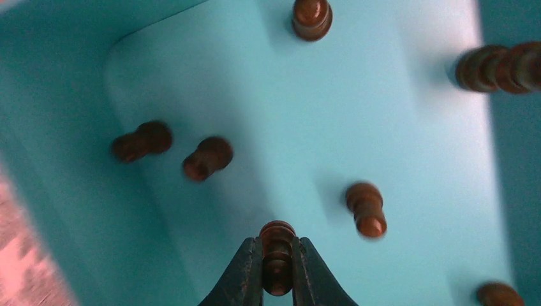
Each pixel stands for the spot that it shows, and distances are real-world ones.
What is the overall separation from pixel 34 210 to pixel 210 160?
5.8 cm

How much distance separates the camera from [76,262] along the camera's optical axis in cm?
9.5

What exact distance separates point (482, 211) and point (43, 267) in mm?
247

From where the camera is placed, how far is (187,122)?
127 mm

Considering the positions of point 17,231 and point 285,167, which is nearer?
point 285,167

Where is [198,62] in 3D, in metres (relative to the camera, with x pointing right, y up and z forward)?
(-0.032, 0.039, 0.119)

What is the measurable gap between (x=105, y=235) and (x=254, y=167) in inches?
2.62

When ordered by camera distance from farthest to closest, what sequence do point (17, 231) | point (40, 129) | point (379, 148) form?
point (17, 231), point (379, 148), point (40, 129)

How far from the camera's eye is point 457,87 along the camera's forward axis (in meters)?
0.104

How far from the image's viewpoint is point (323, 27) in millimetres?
99

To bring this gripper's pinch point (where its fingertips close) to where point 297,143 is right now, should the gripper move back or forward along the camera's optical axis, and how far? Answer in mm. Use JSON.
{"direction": "forward", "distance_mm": 26}

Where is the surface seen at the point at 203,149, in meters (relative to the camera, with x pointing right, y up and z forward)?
(-0.029, 0.001, 0.117)

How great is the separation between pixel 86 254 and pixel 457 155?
148 millimetres

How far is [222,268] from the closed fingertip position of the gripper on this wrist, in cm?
6.4

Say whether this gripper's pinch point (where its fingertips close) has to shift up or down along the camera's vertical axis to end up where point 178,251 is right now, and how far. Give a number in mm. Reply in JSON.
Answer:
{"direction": "down", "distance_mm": 19}

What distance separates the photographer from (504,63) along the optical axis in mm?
79

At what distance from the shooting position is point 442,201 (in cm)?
11.7

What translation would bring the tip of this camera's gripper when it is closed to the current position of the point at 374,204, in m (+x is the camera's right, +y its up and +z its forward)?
(0.038, 0.014, 0.012)

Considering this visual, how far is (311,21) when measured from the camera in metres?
0.084

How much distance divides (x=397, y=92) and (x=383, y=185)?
0.040 meters

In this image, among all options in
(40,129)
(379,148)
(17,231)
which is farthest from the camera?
(17,231)

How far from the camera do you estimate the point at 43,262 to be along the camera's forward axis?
0.173 metres

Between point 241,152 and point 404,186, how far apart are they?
73mm

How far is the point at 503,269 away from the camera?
120mm

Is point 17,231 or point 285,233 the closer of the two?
point 285,233

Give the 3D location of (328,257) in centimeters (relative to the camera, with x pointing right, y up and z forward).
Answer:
(2.8, -5.2, 13.4)
